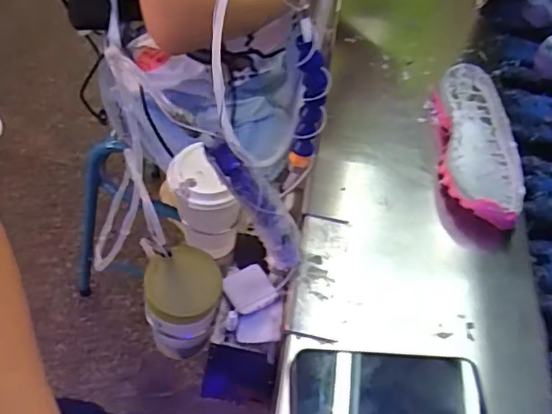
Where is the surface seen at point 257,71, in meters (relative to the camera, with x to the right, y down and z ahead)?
(-0.026, -0.199, 0.803)

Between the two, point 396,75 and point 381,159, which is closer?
point 381,159

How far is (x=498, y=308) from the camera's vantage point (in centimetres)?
54.3

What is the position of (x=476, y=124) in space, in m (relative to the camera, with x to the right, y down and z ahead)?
(0.248, -0.102, 0.680)

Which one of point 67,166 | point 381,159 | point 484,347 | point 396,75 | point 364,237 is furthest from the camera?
point 67,166

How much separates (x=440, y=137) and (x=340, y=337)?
0.32m

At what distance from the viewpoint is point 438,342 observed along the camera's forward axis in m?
0.50

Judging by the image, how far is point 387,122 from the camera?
69.0cm

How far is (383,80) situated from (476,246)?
0.899ft

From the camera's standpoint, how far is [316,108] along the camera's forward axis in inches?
22.13

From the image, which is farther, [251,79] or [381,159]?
[251,79]

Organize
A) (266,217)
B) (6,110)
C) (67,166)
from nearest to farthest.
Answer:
(266,217) < (67,166) < (6,110)

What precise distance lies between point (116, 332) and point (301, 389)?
91.5 centimetres

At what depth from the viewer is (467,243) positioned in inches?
23.86

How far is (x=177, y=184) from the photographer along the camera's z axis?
598 millimetres

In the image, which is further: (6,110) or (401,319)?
(6,110)

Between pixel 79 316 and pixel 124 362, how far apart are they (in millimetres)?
159

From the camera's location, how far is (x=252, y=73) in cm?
80.4

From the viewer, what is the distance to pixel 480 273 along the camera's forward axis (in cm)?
57.6

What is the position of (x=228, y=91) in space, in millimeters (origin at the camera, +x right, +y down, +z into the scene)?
(-71, -173, 823)

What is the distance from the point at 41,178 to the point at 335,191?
1.27 meters

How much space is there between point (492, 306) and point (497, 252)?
0.290ft

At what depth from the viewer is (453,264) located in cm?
57.5
